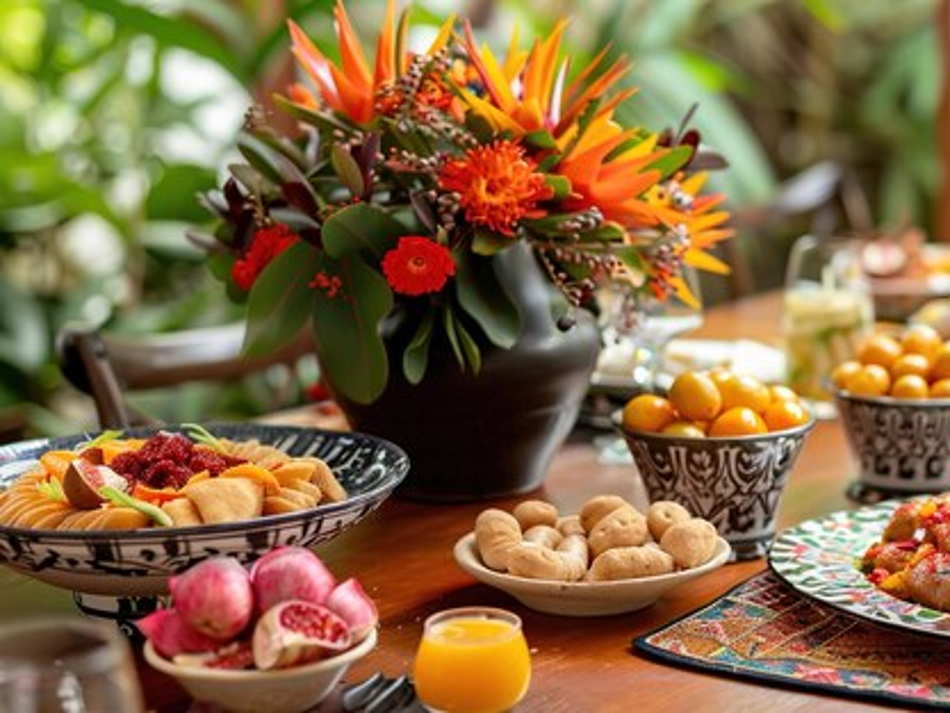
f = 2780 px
Q1. Looking at the picture, what's the actual width of the small bowl of orange fruit at (718, 449)?
Options: 0.08 metres | 0.05 metres | 0.12 metres
A1. 0.12 metres

Q2. The black ceramic vase at (488, 402): how wide?
Options: 0.09 metres | 0.19 metres | 0.40 metres | 0.84 metres
A2. 0.19 metres

Q3. Next, the distance between the small bowl of orange fruit at (718, 449) and the bowl of potato at (591, 554).
Options: 0.69 metres | 0.32 metres | 0.15 metres
A3. 0.15 metres

Q4. What is the distance between the white ceramic bowl at (584, 588) and the black ceramic vase at (488, 402), measured point to point?
Options: 0.21 metres | 0.34 metres
A4. 0.34 metres

Q5. How long is it, the bowl of potato at (591, 554)?
Options: 0.17 metres | 0.35 metres | 0.24 metres | 0.50 metres
A5. 0.17 metres

Q6. How long would the white ceramic bowl at (584, 588) be if I held it up to a ruler?
Options: 0.09 metres | 0.03 metres | 0.16 metres | 0.05 metres
A6. 0.16 metres

